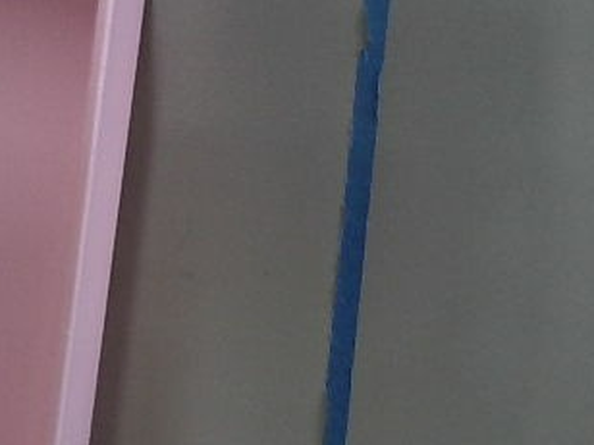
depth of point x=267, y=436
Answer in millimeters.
approximately 350 millimeters

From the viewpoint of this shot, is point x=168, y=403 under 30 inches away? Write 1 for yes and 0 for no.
1

